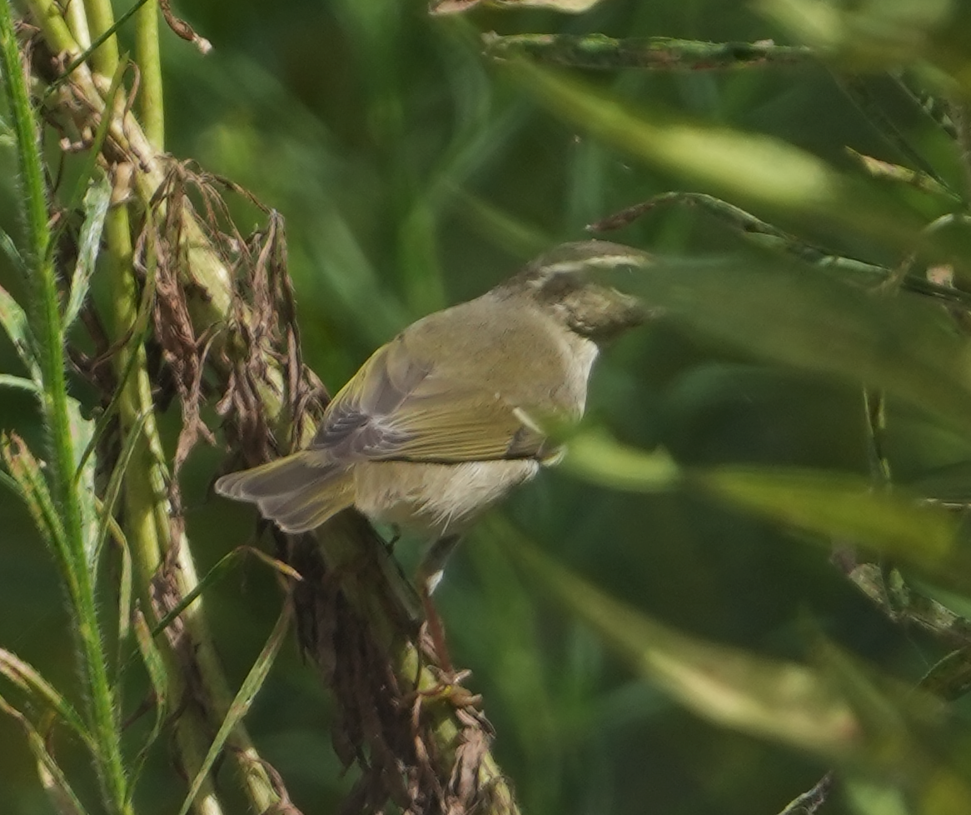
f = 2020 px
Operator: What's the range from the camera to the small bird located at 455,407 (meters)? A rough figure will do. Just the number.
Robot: 0.45
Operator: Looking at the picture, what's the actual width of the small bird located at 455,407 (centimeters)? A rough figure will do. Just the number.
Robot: 4
